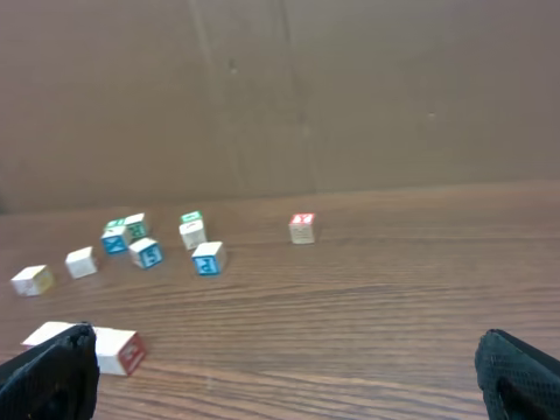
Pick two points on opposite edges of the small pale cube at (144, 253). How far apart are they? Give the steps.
True size: about 3.9 cm
Edge pixels: (133, 259), (159, 246)
Size in pixels = sqrt((159 - 133)^2 + (259 - 246)^2) = 29 px
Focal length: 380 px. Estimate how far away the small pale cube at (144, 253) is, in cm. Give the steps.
Distance = focal length * true size / size in pixels = 380 * 3.9 / 29 = 51.1 cm
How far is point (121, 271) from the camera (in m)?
0.53
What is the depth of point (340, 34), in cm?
52.6
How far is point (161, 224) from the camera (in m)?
0.66
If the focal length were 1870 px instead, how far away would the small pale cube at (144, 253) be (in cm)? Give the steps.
Distance = focal length * true size / size in pixels = 1870 * 3.9 / 29 = 251.5 cm
